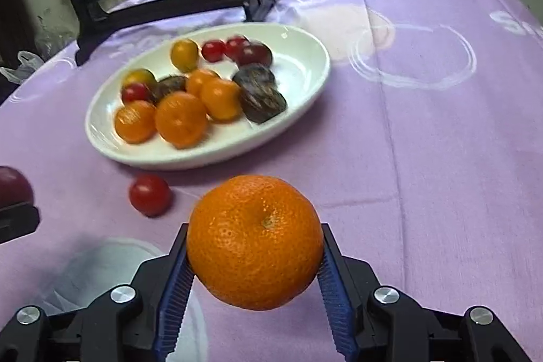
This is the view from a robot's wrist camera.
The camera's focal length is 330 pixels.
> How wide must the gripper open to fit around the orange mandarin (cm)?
Around 4.4 centimetres.
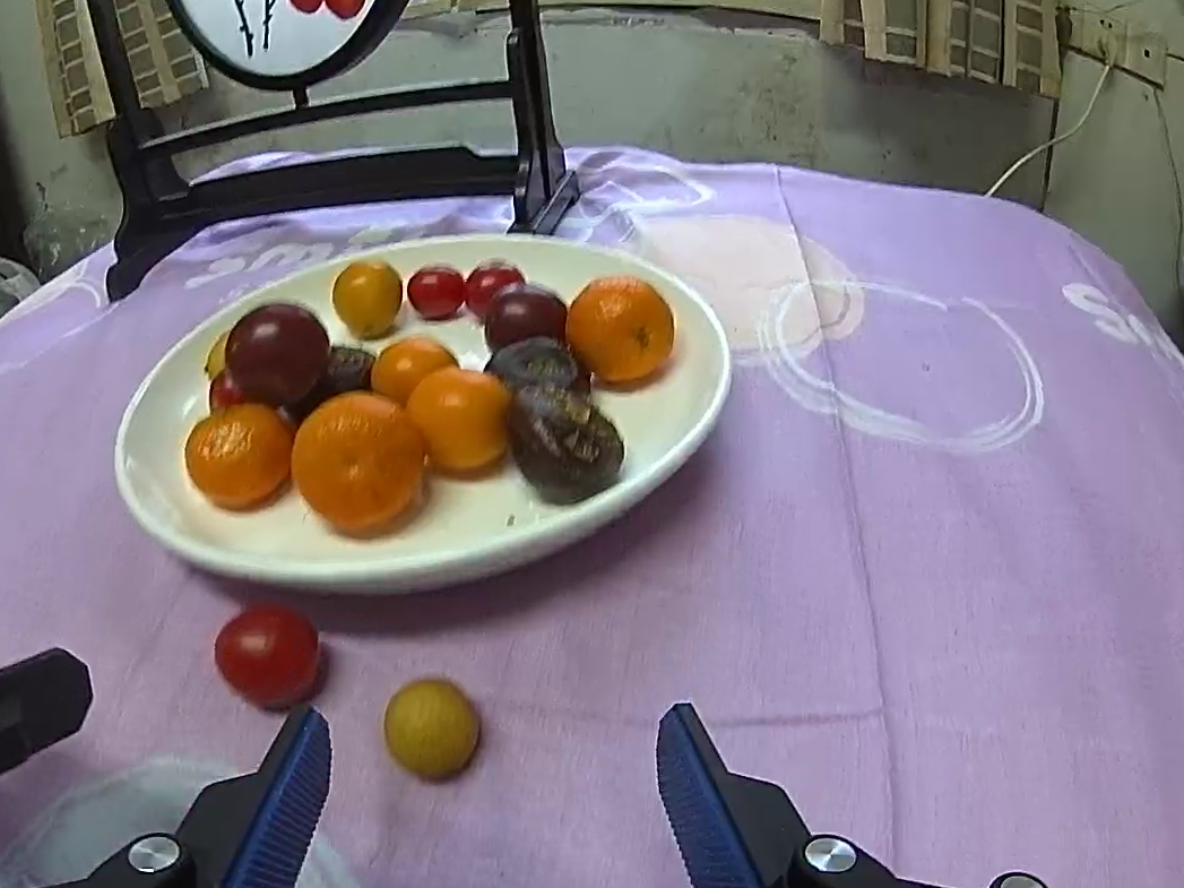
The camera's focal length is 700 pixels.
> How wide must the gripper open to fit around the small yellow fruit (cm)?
Around 2.6 centimetres.
